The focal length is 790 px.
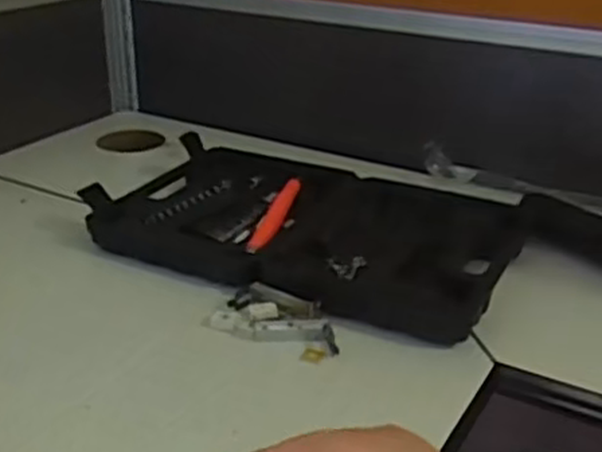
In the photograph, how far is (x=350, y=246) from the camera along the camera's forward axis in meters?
0.67

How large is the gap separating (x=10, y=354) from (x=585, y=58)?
21.28 inches

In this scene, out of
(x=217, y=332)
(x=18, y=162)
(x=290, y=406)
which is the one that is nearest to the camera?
(x=290, y=406)

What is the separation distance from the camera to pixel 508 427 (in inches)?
21.88

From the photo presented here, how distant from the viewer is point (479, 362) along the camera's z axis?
0.53 m

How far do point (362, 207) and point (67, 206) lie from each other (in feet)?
0.91

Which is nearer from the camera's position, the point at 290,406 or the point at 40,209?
the point at 290,406

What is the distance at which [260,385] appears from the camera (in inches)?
19.93

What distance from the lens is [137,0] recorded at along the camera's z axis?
3.085 ft

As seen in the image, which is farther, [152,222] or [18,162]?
[18,162]

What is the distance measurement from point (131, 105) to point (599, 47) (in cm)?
58.2

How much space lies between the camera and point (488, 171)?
30.83 inches

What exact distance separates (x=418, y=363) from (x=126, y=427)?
0.646 feet

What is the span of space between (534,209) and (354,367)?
0.833 feet

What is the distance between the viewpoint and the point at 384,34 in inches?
31.27

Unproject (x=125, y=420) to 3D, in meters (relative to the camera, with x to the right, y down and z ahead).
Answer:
(-0.104, 0.116, 0.468)

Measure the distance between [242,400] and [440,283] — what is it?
0.17m

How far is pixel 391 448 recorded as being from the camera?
233 mm

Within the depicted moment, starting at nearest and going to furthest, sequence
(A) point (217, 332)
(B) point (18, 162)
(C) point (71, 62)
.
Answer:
(A) point (217, 332), (B) point (18, 162), (C) point (71, 62)

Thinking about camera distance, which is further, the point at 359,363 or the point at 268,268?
the point at 268,268

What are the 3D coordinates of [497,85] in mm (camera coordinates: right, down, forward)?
(189, -135, 761)

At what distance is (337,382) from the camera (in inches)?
20.42

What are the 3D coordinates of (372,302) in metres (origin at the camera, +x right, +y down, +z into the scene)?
(0.051, 0.054, 0.563)
